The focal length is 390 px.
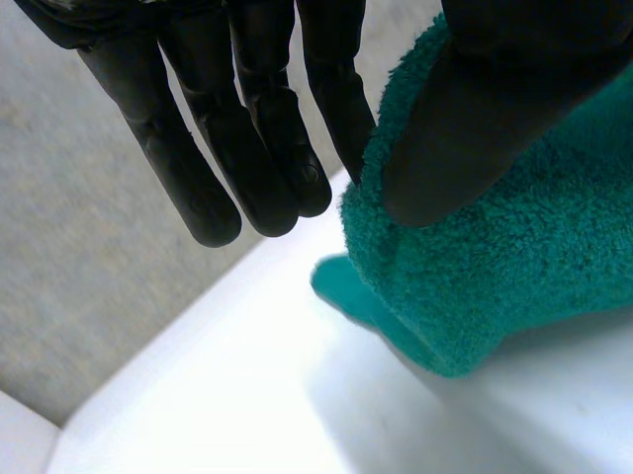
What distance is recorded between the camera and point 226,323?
1.833 feet

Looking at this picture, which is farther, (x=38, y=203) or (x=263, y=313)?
(x=38, y=203)

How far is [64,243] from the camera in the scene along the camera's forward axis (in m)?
0.621

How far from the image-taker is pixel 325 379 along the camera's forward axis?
33.4cm

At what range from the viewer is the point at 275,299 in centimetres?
51.5

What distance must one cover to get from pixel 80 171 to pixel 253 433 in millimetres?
505

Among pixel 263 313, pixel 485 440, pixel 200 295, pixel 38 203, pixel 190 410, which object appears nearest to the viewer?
pixel 485 440

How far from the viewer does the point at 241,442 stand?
1.111 ft

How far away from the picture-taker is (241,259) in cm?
72.8

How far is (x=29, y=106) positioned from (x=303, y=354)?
0.553 metres

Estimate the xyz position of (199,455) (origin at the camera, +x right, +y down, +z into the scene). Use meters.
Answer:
(-0.111, 0.203, 0.361)

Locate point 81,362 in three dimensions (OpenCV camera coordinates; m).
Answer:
(-0.404, 0.211, 0.660)

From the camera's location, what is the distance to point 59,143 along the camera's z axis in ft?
1.953

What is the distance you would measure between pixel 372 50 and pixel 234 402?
0.678m

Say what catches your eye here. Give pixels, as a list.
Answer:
- green towel (495, 268)

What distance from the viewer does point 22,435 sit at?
577 mm

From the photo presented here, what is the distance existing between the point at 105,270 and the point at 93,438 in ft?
0.847

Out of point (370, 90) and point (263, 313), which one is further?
point (370, 90)
